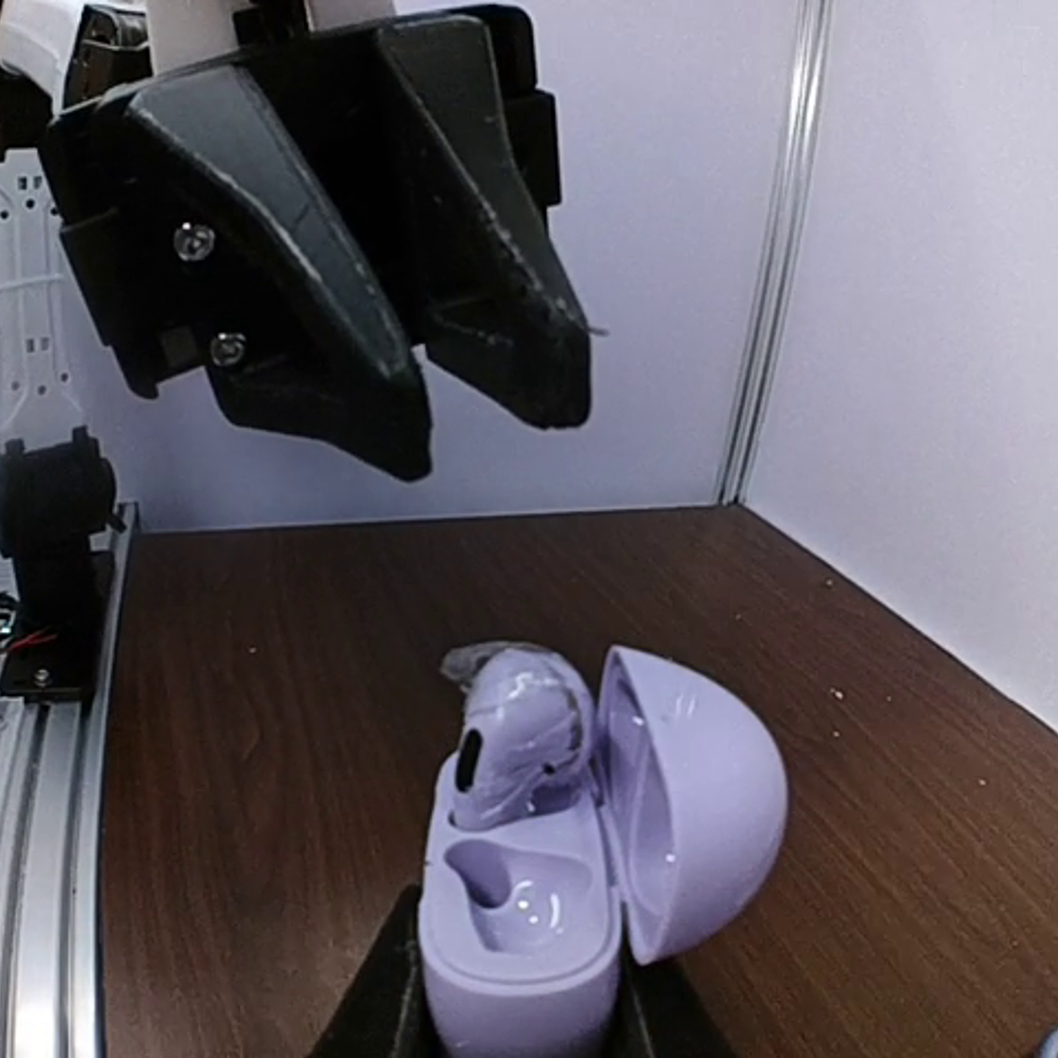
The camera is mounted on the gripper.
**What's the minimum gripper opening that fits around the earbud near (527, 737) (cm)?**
1.5 centimeters

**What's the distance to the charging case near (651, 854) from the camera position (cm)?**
6.9 centimeters

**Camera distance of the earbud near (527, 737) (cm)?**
8.1 centimeters

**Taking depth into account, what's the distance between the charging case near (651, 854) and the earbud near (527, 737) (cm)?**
1.9 centimeters

